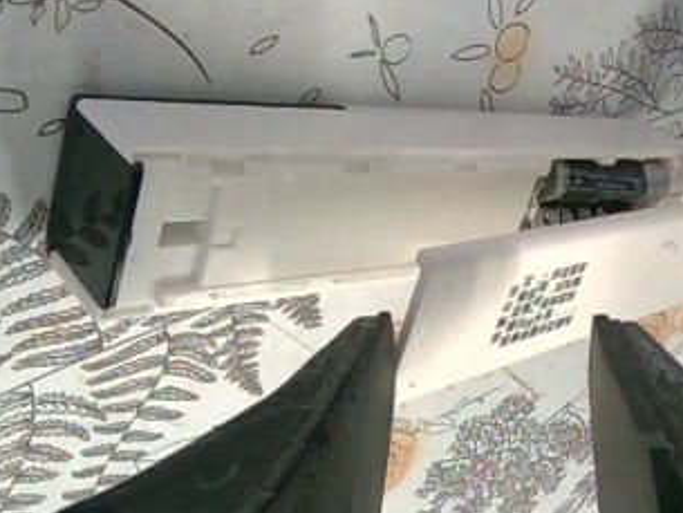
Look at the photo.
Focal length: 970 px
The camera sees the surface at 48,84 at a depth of 15 centimeters.
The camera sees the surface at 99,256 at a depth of 15 centimeters.
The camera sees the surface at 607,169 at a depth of 21 centimeters.
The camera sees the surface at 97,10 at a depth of 15 centimeters.
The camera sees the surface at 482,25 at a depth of 20 centimeters.
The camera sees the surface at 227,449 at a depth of 9 centimeters.
